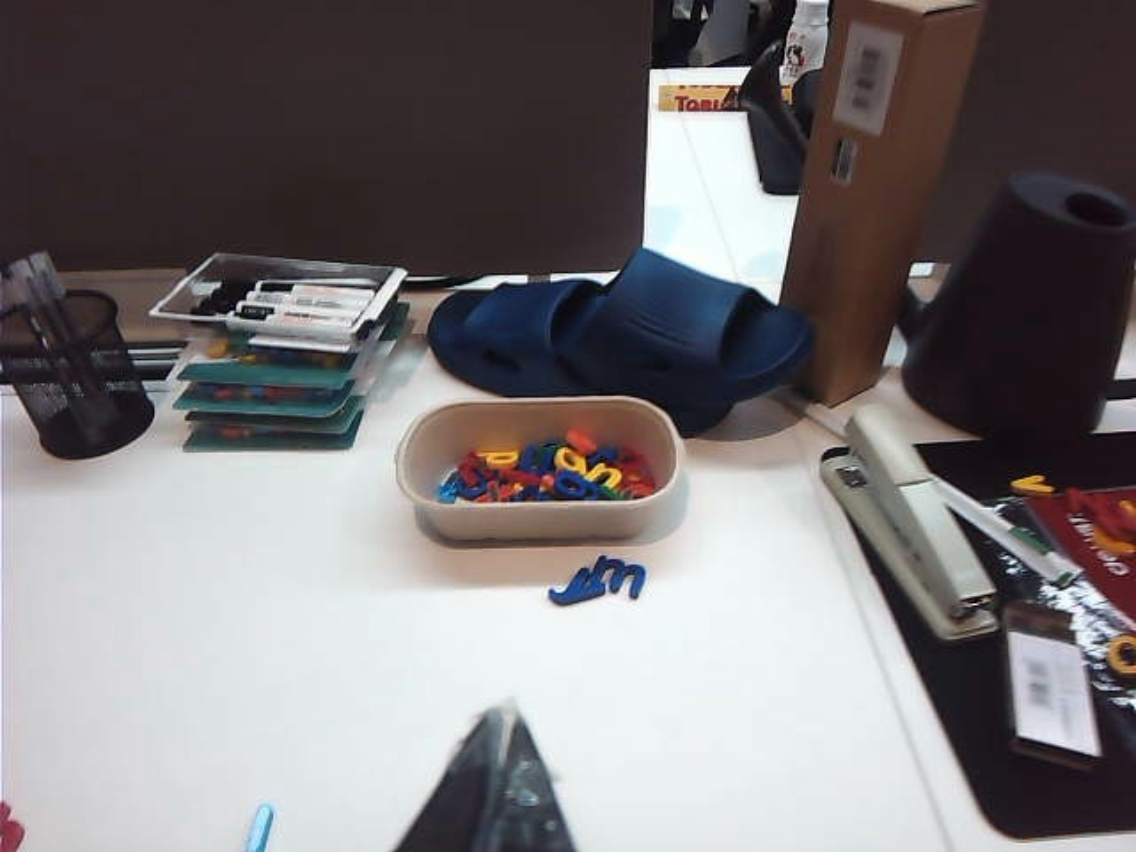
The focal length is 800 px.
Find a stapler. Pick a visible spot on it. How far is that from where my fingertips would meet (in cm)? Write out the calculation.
Where the fingertips would meet: pixel (502, 737), depth ≈ 9.6 cm
Stapler: pixel (881, 483), depth ≈ 52.7 cm
Ahead = object depth − fingertip depth = 52.7 − 9.6 = 43.1 cm
Right of the fingertips ≈ 20.6 cm
Down from the fingertips ≈ 0.2 cm
Straight-line distance = √(ahead² + right² + down²) = √(43.1² + 20.6² + 0.2²) = 47.8 cm
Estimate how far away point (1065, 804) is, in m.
0.40
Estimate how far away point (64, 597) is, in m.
0.52
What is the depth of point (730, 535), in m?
0.55
